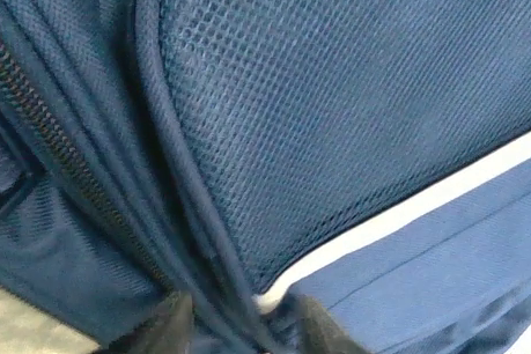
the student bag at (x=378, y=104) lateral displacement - Right: 3.6 cm
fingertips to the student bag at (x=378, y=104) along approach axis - 3.4 cm
